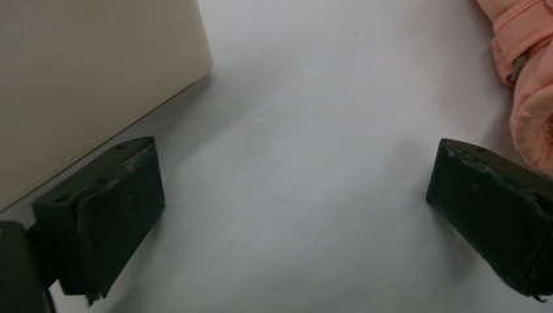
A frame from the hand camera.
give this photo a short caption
dark gripper jaws held open over a pale surface, with something cream and something pink at the edges.

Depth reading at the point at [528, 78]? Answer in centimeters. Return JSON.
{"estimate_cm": 9.6}

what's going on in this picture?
two dark, worn-looking gripper jaws reach in from the left and right over a mostly bare whitish surface, with a cream-coloured object at the top left and some salmon-pink fabric at the top right.

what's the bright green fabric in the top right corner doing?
the fabric there is actually salmon pink, not green, and it's just sitting at the edge of the view.

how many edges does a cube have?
twelve edges

